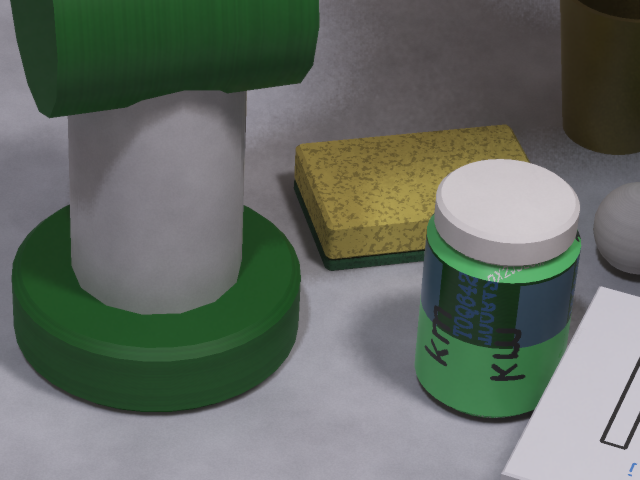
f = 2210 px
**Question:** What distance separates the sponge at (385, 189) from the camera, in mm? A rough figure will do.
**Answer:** ~1031 mm.

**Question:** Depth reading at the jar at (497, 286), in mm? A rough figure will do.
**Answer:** ~894 mm.

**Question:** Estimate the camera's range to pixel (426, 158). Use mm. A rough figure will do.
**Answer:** ~1053 mm.

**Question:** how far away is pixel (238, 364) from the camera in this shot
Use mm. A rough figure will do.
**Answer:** ~931 mm.

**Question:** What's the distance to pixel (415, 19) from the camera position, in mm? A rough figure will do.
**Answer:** ~1209 mm.

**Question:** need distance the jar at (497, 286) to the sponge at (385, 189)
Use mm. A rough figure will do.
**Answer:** ~149 mm.

